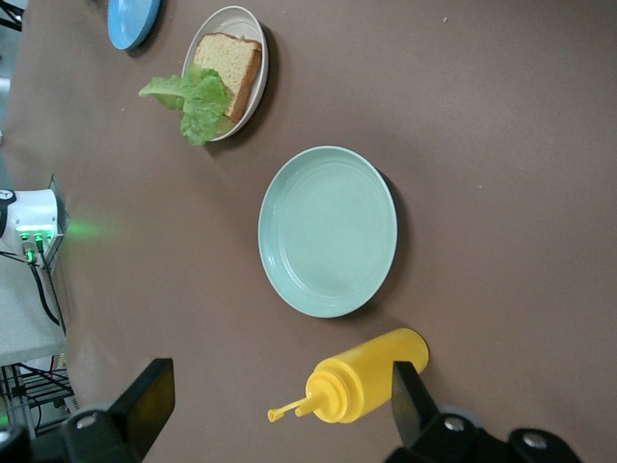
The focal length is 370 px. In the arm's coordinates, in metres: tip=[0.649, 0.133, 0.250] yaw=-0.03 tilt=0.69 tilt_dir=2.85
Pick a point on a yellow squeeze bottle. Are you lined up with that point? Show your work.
Yellow squeeze bottle: pixel (350, 383)
Spot straight below the gripper: (458, 302)
Gap right in the image ≈ -0.038 m
Gap up in the image ≈ -0.045 m
Image right, in the arm's axes = (cos(yaw), sin(yaw)) = (cos(-0.03), sin(-0.03)) = (1.000, -0.030)
Image up, in the arm's axes = (-sin(yaw), cos(yaw)) = (0.030, 1.000)
Move = gap right × image right + gap up × image up = -0.038 × (1.000, -0.030) + (-0.045) × (0.030, 1.000) = (-0.039, -0.044) m
Goal = tip + move = (0.649, 0.133) + (-0.039, -0.044) = (0.610, 0.089) m
Distance to move = √((-0.039)² + (-0.044)²) = 0.059 m
Lined up (within 0.02 m)? 0.059 ≥ 0.02, so no
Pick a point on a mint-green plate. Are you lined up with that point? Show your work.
Mint-green plate: pixel (329, 214)
Spot straight below the gripper: (458, 302)
Gap right in the image ≈ -0.146 m
Gap up in the image ≈ 0.096 m
Image right, in the arm's axes = (cos(yaw), sin(yaw)) = (cos(-0.03), sin(-0.03)) = (1.000, -0.030)
Image up, in the arm's axes = (-sin(yaw), cos(yaw)) = (0.030, 1.000)
Move = gap right × image right + gap up × image up = -0.146 × (1.000, -0.030) + 0.096 × (0.030, 1.000) = (-0.143, 0.100) m
Goal = tip + move = (0.649, 0.133) + (-0.143, 0.100) = (0.506, 0.233) m
Distance to move = √((-0.143)² + 0.100²) = 0.174 m
Lined up (within 0.02 m)? 0.174 ≥ 0.02, so no
